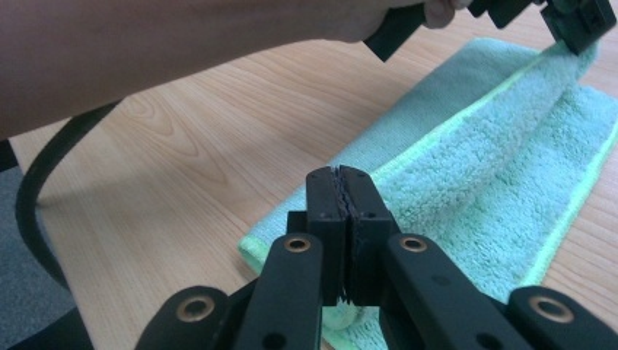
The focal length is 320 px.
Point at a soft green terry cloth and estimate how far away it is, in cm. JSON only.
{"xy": [481, 156], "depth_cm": 15.0}
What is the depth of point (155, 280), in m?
0.16
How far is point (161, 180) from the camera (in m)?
0.21
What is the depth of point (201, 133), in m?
0.25
